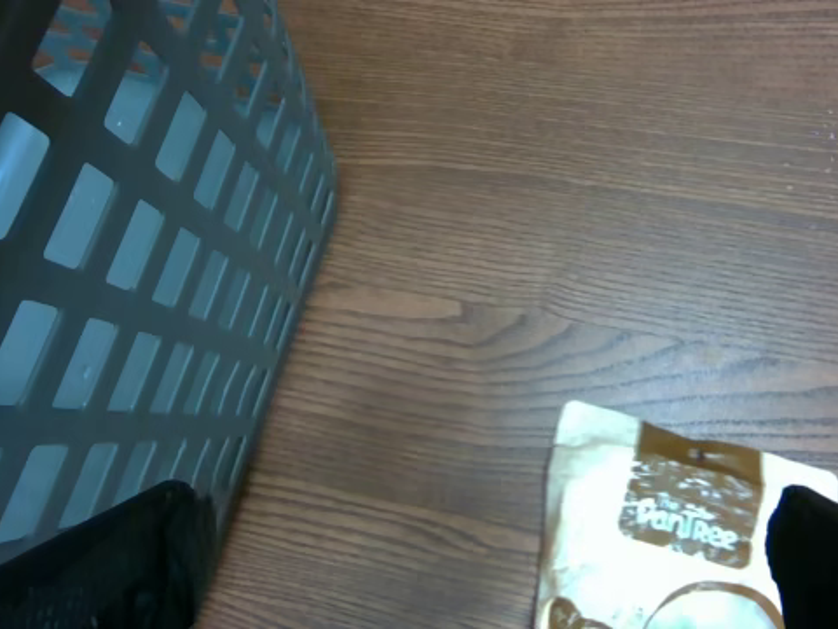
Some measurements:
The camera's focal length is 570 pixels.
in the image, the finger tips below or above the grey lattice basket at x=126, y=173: Below.
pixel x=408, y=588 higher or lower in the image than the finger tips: Lower.
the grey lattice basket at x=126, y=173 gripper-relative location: Left by 100 mm, up by 37 mm, forward by 94 mm.
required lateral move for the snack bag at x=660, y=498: Right.
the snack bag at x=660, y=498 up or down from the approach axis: Down.
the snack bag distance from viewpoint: 317 mm.
